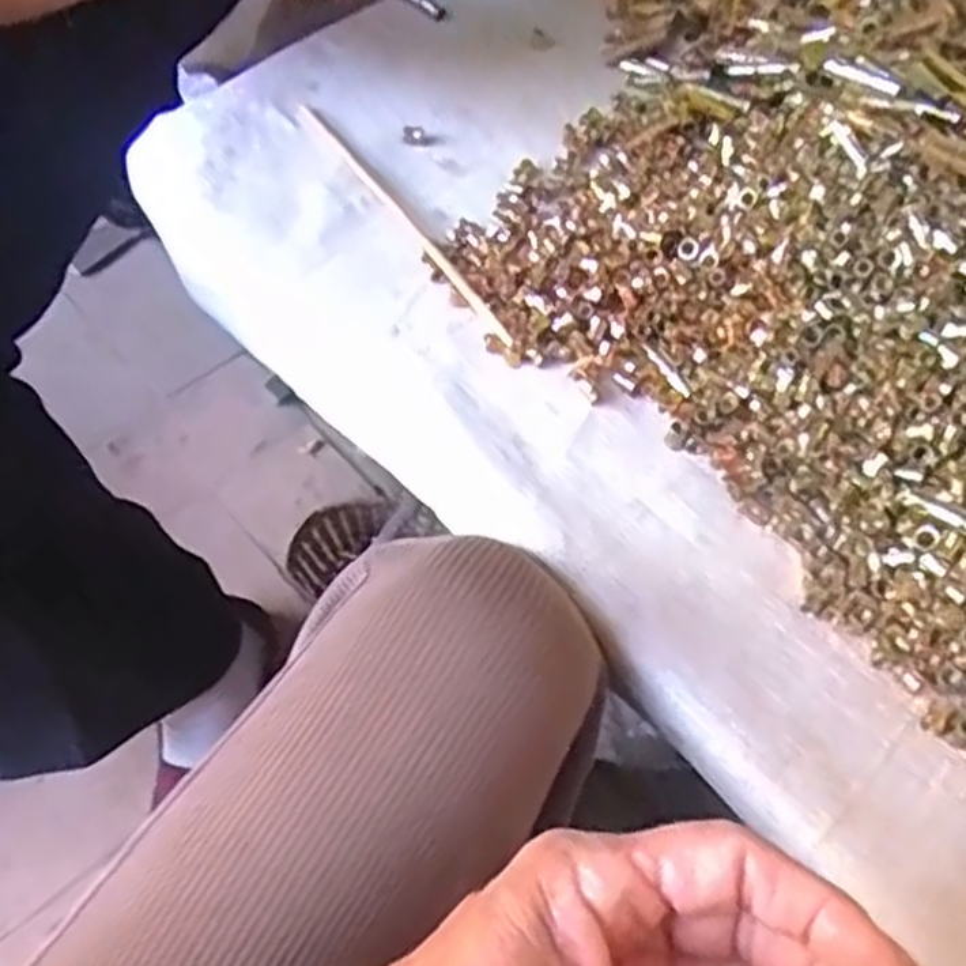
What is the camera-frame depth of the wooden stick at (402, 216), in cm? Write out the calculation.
Opposite edges: (302, 105), (512, 341)
True span across the line of sight ~ 16.5 cm
Span in pixels = sqrt((512 - 302)**2 + (341 - 105)**2) = 316 px
Focal length ~ 990 px
Distance from the camera = focal length * true span / span in pixels = 990 * 16.5 / 316 = 51.7 cm
